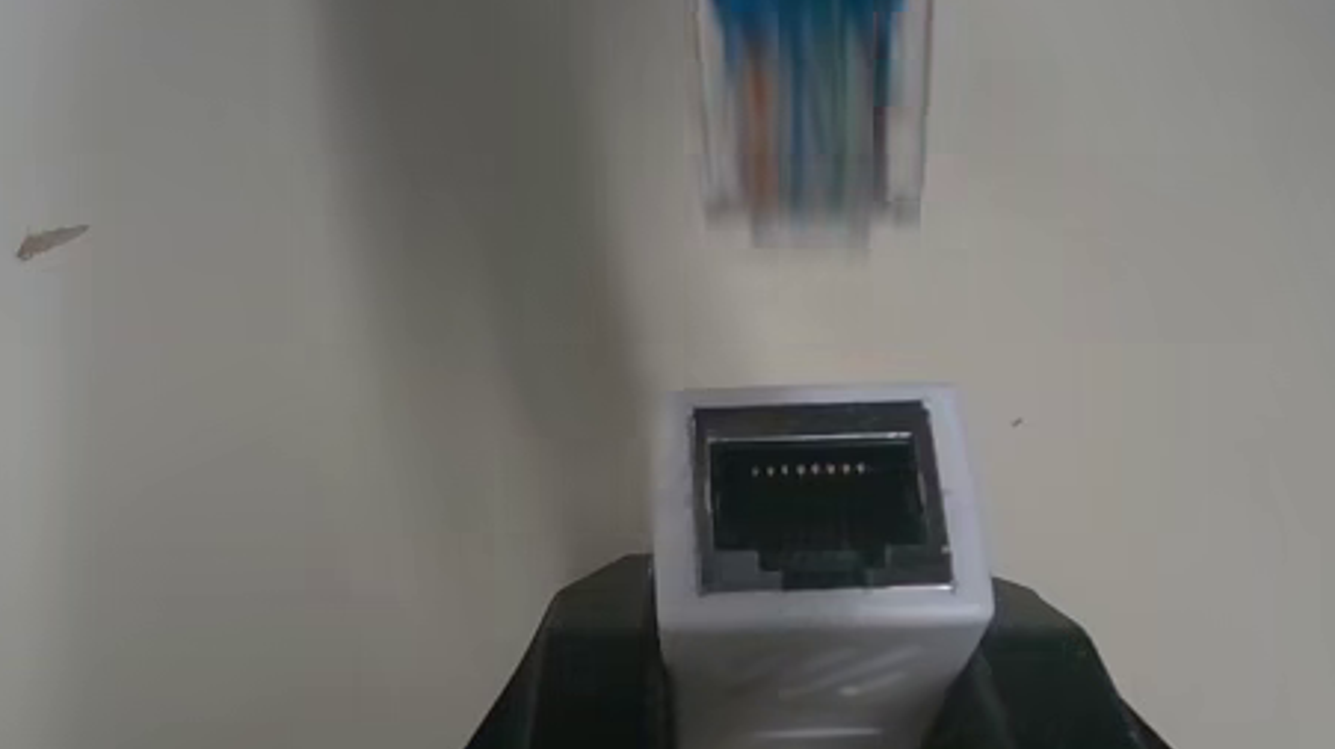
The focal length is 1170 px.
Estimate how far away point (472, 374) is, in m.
0.11
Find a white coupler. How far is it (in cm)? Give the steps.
Position in the image: (818, 575)
Opposite edges: (659, 594), (990, 581)
Span in pixels = √((990 − 659)² + (594 − 581)²) = 331 px
Physical span ≈ 2.1 cm
Distance = focal length × physical span ÷ span in pixels = 1170 × 2.1 ÷ 331 = 7.4 cm
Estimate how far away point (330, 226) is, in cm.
11.8
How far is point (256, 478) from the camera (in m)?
0.10
